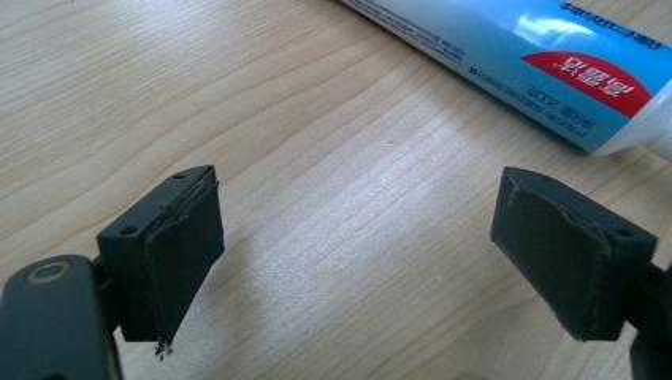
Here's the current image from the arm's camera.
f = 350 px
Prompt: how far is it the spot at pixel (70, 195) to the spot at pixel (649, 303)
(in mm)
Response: 161

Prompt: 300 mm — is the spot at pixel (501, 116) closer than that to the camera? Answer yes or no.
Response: Yes

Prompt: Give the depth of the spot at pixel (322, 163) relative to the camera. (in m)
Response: 0.128

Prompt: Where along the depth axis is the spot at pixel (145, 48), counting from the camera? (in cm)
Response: 15.1

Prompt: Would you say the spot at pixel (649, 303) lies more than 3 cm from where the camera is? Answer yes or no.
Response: Yes

